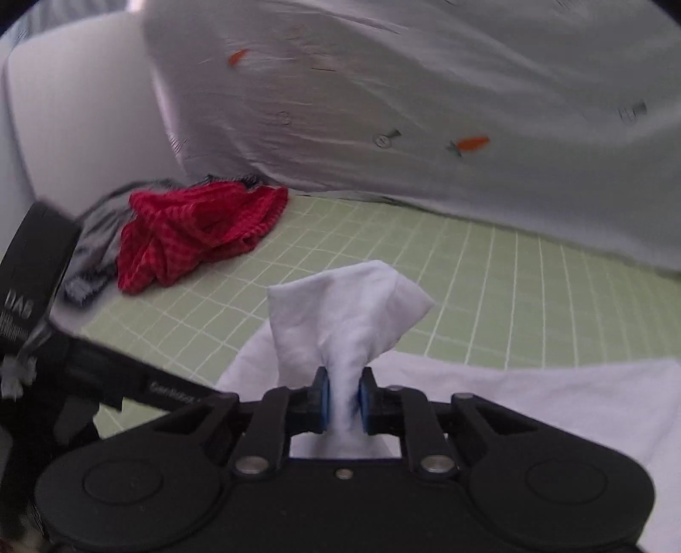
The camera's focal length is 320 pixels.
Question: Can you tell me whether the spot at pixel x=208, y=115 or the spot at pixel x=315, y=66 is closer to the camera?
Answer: spot at pixel x=315, y=66

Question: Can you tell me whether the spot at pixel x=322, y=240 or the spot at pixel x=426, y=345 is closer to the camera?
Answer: spot at pixel x=426, y=345

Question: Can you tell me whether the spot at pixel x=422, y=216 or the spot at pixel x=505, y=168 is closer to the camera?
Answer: spot at pixel x=505, y=168

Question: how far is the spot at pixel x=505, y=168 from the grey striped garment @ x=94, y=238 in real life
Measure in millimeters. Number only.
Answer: 677

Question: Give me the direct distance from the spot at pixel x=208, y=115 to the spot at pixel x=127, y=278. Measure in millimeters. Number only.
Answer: 440

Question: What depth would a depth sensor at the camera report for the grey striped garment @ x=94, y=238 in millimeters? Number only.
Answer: 408

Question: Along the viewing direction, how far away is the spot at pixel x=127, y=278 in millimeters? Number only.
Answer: 394

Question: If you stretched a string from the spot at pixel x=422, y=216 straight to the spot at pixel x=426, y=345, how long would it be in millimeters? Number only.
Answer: 264

